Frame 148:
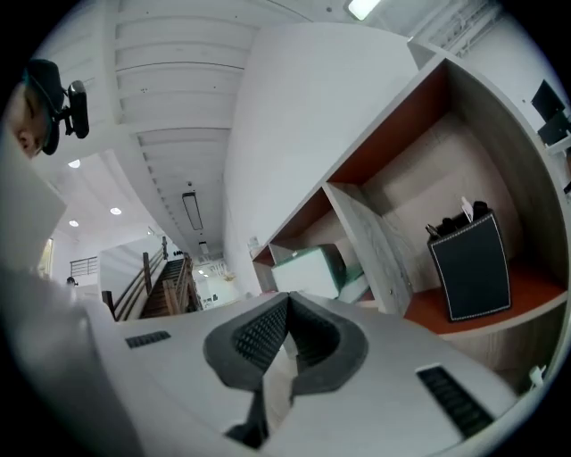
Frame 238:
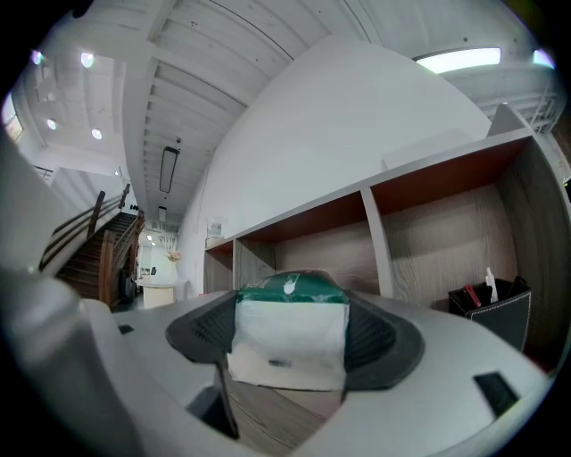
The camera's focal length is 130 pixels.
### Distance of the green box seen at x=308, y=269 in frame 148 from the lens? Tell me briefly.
About 0.17 metres.

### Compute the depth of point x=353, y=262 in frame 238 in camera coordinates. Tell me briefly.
Around 0.25 metres.

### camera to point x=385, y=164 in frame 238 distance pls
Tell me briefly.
0.23 metres from the camera.

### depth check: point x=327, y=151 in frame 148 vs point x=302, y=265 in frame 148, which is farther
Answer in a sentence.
My answer is point x=327, y=151 in frame 148.

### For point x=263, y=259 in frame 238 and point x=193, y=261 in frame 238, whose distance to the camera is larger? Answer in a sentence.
I'd go with point x=193, y=261 in frame 238.

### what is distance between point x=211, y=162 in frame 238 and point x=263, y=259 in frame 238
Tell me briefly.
Estimated: 1.91 metres.

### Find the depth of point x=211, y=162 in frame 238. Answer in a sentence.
That's 1.65 metres.

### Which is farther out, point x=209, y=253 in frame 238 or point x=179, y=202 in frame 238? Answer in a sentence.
Point x=179, y=202 in frame 238 is further away.

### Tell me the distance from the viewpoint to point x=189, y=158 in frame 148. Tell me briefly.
Looks like 1.50 metres.

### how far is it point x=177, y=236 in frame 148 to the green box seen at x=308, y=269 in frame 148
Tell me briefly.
~3.88 metres

